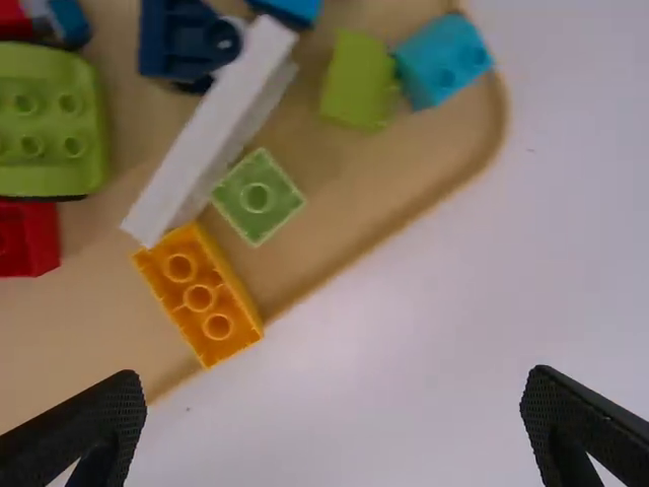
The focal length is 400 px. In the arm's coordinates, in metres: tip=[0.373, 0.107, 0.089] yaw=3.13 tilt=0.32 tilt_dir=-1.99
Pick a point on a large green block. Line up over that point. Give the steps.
Large green block: at (51, 176)
Spot straight below the gripper: (305, 278)
Gap right in the image ≈ -0.104 m
Gap up in the image ≈ 0.054 m
Image right, in the arm's axes = (cos(yaw), sin(yaw)) = (cos(3.13), sin(3.13)) = (-1.000, 0.012)
Image up, in the arm's axes = (-sin(yaw), cos(yaw)) = (-0.012, -1.000)
Move = gap right × image right + gap up × image up = -0.104 × (-1.000, 0.012) + 0.054 × (-0.012, -1.000) = (0.103, -0.055) m
New position = tip + move = (0.373, 0.107) + (0.103, -0.055) = (0.476, 0.052) m
Distance to move = √(0.103² + (-0.055)²) = 0.117 m
Lined up already (within 0.02 m)? 0.117 ≥ 0.02, so no
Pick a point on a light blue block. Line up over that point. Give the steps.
Light blue block: at (431, 53)
Spot straight below the gripper: (305, 278)
Gap right in the image ≈ 0.054 m
Gap up in the image ≈ 0.104 m
Image right, in the arm's axes = (cos(yaw), sin(yaw)) = (cos(3.13), sin(3.13)) = (-1.000, 0.012)
Image up, in the arm's axes = (-sin(yaw), cos(yaw)) = (-0.012, -1.000)
Move = gap right × image right + gap up × image up = 0.054 × (-1.000, 0.012) + 0.104 × (-0.012, -1.000) = (-0.055, -0.103) m
New position = tip + move = (0.373, 0.107) + (-0.055, -0.103) = (0.318, 0.004) m
Distance to move = √((-0.055)² + (-0.103)²) = 0.117 m
Lined up already (within 0.02 m)? 0.117 ≥ 0.02, so no
